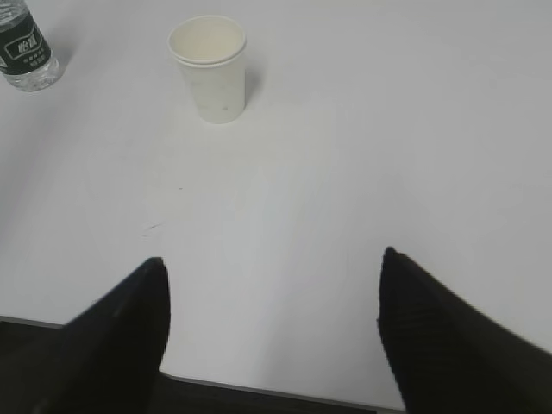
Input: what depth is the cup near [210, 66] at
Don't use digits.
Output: Thirty-eight centimetres
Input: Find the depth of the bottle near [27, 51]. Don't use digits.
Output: Forty-six centimetres
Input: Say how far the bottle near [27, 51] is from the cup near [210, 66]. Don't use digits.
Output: Twenty-three centimetres
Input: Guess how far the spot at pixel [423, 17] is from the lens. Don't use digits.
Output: Fifty-six centimetres
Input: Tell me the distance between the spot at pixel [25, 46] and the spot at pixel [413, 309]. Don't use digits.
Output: Fifty centimetres
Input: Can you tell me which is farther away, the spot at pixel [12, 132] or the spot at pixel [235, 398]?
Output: The spot at pixel [12, 132]
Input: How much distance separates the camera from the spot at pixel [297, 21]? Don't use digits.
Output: Fifty-six centimetres
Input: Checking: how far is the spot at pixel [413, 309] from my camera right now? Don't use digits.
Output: Ten centimetres
